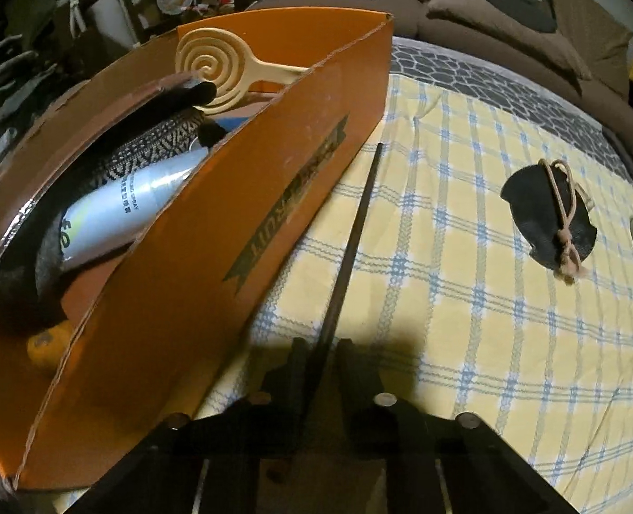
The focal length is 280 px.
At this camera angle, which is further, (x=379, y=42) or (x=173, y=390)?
(x=379, y=42)

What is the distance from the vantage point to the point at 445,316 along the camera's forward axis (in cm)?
12.8

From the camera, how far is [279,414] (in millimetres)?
71

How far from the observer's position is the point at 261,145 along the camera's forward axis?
0.072 metres

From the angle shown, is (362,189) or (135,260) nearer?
(135,260)

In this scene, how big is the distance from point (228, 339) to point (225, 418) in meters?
0.047

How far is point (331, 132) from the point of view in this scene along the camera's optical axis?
117mm

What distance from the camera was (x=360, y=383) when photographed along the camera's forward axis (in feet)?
0.280

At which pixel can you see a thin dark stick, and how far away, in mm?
(355,234), 151 mm

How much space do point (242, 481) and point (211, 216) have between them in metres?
0.066

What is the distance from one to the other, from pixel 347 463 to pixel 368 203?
0.140m

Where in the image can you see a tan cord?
(565, 236)

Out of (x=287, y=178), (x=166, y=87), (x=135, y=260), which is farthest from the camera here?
(x=166, y=87)

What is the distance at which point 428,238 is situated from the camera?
149 millimetres

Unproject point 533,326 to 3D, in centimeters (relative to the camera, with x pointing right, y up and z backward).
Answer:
(12.8, -3.8, -12.0)

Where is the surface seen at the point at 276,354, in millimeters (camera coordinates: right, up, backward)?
(-19, -45, -122)

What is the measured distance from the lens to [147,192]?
0.106m

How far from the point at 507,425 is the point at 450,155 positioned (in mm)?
189

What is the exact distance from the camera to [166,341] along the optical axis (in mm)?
67
